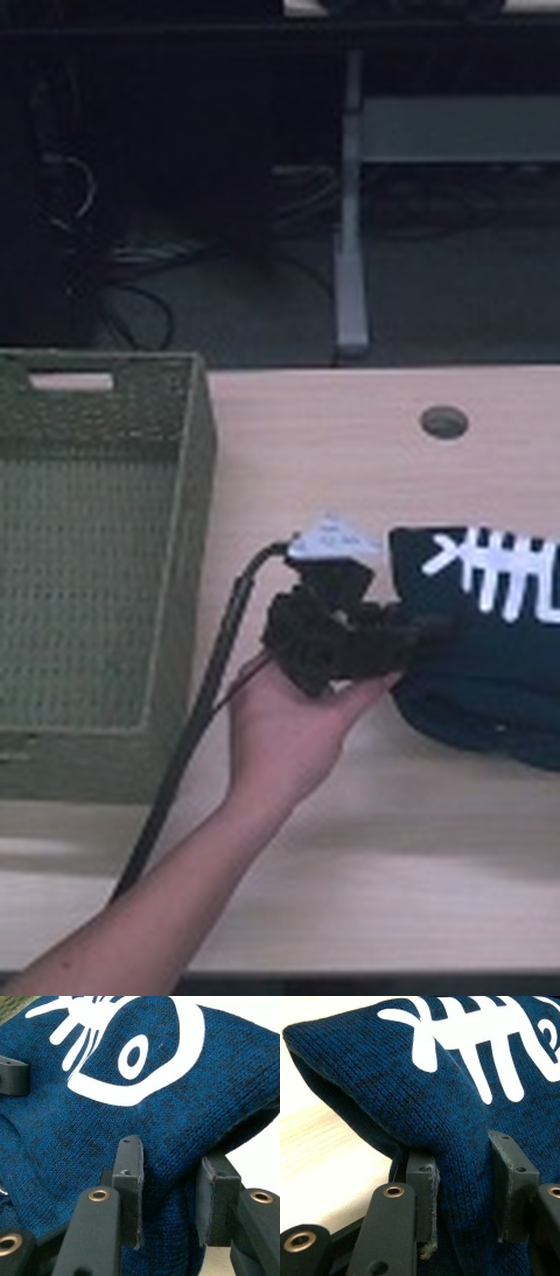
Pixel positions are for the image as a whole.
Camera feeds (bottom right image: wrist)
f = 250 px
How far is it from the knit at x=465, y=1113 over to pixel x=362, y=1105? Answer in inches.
1.4
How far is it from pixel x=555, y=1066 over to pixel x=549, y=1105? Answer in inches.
1.0
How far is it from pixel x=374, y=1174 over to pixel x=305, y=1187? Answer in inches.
2.0
